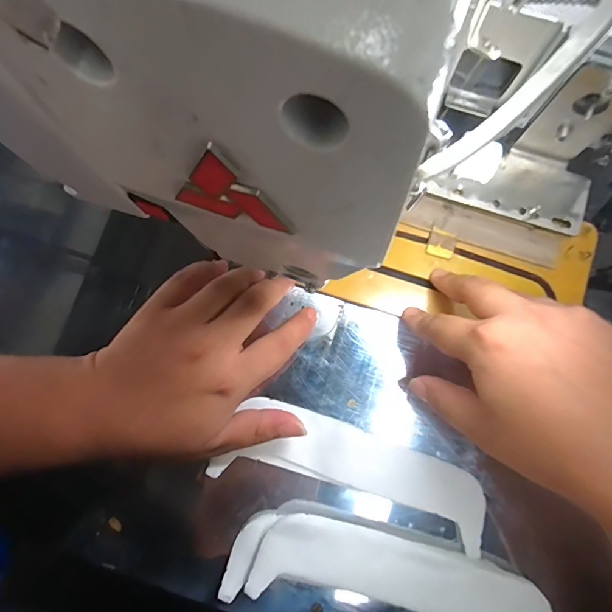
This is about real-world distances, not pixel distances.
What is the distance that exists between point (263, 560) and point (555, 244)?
312mm

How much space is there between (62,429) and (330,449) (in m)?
0.170

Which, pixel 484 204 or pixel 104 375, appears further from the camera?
pixel 484 204

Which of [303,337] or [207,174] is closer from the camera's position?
[207,174]

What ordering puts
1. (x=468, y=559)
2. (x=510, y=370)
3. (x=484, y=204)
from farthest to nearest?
(x=484, y=204), (x=468, y=559), (x=510, y=370)

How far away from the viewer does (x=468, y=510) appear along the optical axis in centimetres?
28.7

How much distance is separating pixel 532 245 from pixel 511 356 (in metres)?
0.147

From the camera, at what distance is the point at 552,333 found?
21.1cm

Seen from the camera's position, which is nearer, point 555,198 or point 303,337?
point 303,337

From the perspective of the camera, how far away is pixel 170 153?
0.106 m

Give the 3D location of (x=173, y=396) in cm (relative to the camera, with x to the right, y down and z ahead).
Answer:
(-8.0, 5.4, 24.7)

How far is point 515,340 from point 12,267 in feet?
1.208

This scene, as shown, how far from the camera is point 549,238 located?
319mm

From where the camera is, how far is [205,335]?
25.8cm

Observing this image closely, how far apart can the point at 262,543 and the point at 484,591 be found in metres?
0.149

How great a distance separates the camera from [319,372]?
0.309 metres

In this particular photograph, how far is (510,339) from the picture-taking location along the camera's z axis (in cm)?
21.4

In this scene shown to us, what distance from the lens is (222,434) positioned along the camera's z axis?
0.266 metres

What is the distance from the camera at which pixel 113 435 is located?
0.241m

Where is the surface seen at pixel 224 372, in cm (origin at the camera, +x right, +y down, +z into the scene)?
(-5.1, 4.1, 25.5)

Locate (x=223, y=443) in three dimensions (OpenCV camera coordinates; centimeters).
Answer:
(-5.3, 8.9, 26.6)

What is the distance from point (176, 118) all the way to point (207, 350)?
18.1 cm

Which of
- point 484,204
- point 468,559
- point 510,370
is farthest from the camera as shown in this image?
point 484,204
